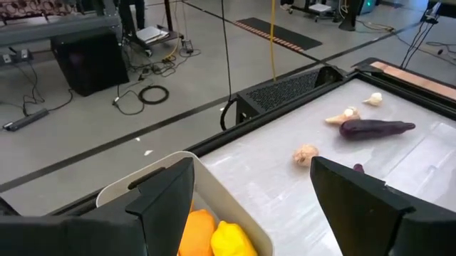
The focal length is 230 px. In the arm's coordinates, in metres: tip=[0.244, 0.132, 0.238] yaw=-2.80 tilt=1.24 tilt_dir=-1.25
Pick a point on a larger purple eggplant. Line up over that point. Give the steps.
Larger purple eggplant: pixel (357, 130)
Where the gripper would land: below the image
Offset right in the image: about 0.260 m
Offset up in the image: about 0.292 m
Image right, in the arm's axes = (cos(yaw), sin(yaw)) = (cos(-2.80), sin(-2.80)) = (-0.942, -0.335)
Image up, in the arm's axes = (-sin(yaw), cos(yaw)) = (0.335, -0.942)
Move = offset right * image right + offset up * image up = 0.260 * (-0.942, -0.335) + 0.292 * (0.335, -0.942) = (-0.147, -0.362) m
Target = tip + move = (0.244, 0.132) + (-0.147, -0.362) = (0.097, -0.230) m
Length of the move = sqrt((-0.147)^2 + (-0.362)^2) = 0.391 m
Lined up before moving (within 0.02 m)? 0.391 >= 0.02, so no
